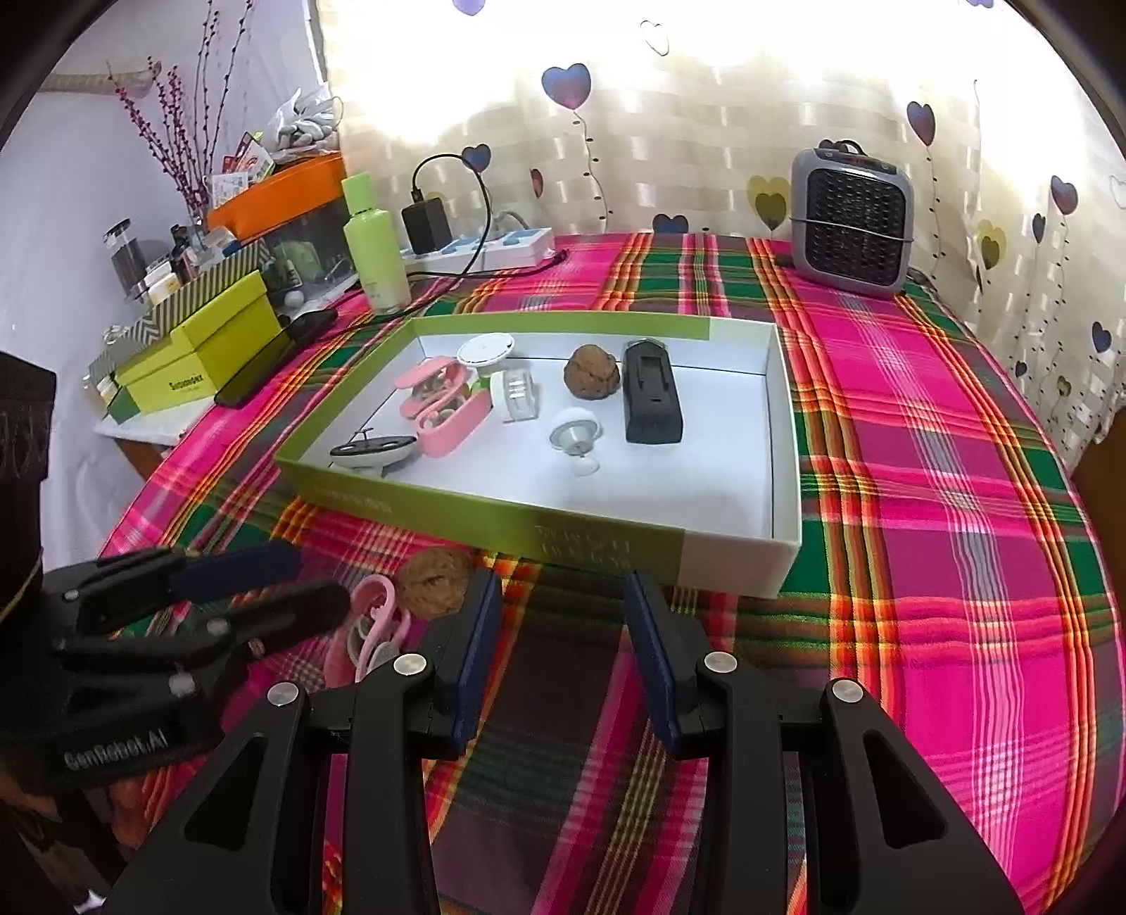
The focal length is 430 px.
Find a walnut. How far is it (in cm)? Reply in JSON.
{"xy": [592, 376], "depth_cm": 21.8}
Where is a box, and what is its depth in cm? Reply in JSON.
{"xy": [705, 509], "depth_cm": 17.2}
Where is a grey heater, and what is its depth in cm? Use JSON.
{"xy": [854, 205], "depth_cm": 24.9}
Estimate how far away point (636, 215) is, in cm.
47.9
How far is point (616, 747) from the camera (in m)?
0.115
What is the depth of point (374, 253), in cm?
35.8
